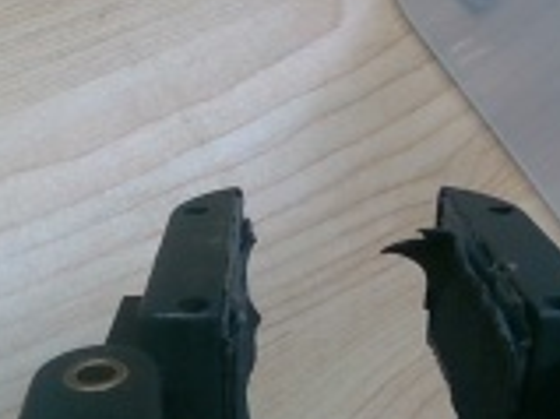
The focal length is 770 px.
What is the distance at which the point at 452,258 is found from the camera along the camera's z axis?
3.97 inches

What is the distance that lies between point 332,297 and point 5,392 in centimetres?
8.2

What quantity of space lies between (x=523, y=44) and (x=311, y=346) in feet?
0.310

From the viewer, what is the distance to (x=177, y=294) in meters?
0.084

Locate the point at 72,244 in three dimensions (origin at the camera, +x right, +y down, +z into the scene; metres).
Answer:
(-0.051, 0.009, 0.190)

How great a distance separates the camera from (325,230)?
202mm

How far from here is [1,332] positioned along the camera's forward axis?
0.177 metres

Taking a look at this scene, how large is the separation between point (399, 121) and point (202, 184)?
0.060 metres

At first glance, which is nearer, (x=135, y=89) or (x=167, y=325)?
(x=167, y=325)

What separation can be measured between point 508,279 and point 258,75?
0.144 metres

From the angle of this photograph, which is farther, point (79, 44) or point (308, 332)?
point (79, 44)

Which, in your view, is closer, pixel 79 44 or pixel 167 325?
pixel 167 325

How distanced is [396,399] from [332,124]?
78mm

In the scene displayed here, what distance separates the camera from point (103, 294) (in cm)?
18.5

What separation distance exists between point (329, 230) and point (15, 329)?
82 millimetres

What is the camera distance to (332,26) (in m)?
0.231

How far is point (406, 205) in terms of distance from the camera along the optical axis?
209 millimetres

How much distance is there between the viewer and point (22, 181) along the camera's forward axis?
195 millimetres

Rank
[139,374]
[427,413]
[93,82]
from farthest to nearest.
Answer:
[93,82], [427,413], [139,374]

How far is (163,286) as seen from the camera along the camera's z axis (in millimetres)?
86

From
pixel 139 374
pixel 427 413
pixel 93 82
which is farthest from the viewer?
pixel 93 82

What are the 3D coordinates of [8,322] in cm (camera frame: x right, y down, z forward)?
(-6.4, 2.7, 17.9)

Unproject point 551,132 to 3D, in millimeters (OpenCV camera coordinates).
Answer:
(71, -20, 202)
